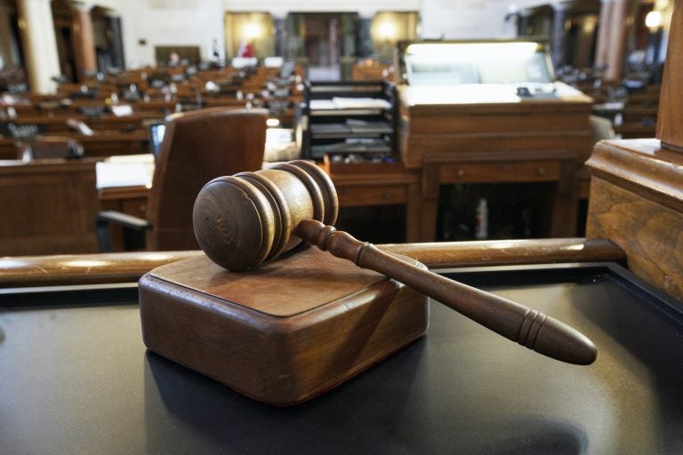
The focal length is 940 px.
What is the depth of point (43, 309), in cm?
65.0
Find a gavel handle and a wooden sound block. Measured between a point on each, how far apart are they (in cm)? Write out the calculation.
Gavel handle: at (459, 297), depth ≈ 52.9 cm
Wooden sound block: at (278, 323), depth ≈ 50.8 cm
Offset in the image plane ≈ 10.1 cm
Depth offset = 52.9 − 50.8 = 2.1 cm
Straight-line distance = √(offset in the image plane² + depth offset²) = √(10.1² + 2.1²) = 10.3 cm
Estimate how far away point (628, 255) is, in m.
0.70
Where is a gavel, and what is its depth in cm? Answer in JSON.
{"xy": [310, 217], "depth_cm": 59.4}
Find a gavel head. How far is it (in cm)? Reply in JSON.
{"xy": [260, 211], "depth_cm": 54.5}
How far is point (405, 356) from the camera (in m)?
0.58
